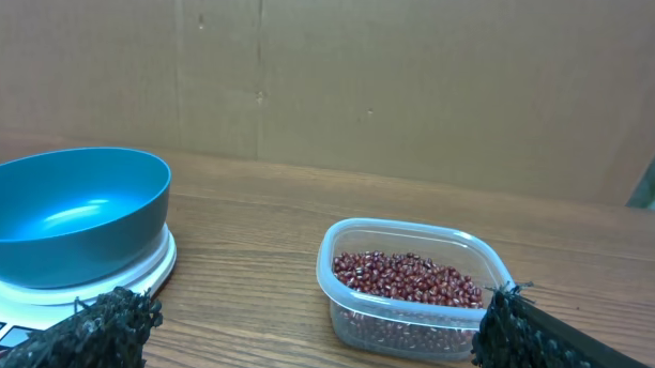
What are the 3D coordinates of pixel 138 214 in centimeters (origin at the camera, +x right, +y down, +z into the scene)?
(-15.3, 2.5, 27.7)

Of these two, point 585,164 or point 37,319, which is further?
point 585,164

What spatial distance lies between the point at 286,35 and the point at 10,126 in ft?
1.91

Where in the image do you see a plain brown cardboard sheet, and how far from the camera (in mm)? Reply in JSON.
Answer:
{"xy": [409, 79], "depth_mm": 552}

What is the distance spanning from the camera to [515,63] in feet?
1.73

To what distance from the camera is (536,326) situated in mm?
76

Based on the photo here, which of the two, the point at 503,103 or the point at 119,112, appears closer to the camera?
the point at 503,103

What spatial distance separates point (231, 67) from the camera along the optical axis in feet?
1.87

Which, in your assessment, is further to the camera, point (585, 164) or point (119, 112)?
point (119, 112)

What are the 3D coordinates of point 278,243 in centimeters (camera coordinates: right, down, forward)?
(-5.8, 7.1, 41.3)

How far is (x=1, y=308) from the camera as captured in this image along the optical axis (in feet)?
0.88

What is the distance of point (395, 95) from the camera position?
1.850 ft

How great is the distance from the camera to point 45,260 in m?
0.24

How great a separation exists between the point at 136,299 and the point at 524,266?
17.26 inches

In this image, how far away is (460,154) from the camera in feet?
1.95

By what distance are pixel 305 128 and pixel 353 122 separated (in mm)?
83

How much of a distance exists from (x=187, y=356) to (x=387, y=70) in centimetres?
46.8

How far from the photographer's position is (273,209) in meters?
0.48
